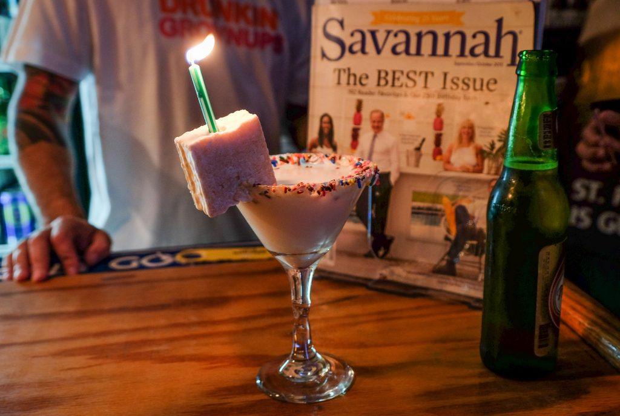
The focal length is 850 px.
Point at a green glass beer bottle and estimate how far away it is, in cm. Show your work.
Position in the image: (527, 234)
Edge pixels: (517, 375), (537, 50)
Size in the image = √((537 - 517)² + (375 - 50)²) = 326 px
Actual size ≈ 22.6 cm
Distance from the camera = focal length · actual size / size in the image = 850 · 22.6 / 326 = 58.9 cm
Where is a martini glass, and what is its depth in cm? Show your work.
Position in the image: (299, 252)
Edge pixels: (299, 402), (310, 153)
Size in the image = √((310 - 299)² + (402 - 153)²) = 249 px
Actual size ≈ 17.6 cm
Distance from the camera = focal length · actual size / size in the image = 850 · 17.6 / 249 = 60.1 cm
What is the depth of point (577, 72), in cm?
76.4
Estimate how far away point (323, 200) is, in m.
0.567
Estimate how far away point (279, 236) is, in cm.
59.3
